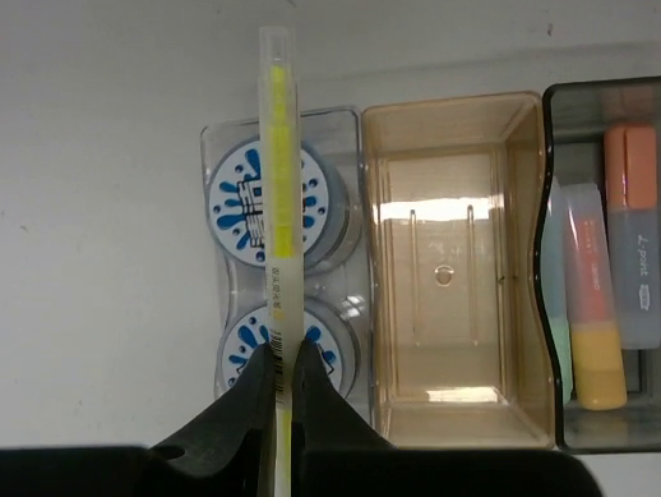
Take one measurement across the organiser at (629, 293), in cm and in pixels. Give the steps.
True size ≈ 15.9 cm
Endpoints: (629, 81), (629, 449)
Size in the image = 449 - 81 = 368 px
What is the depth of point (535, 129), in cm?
22.3
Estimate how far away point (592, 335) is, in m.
0.26
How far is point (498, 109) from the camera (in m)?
0.23
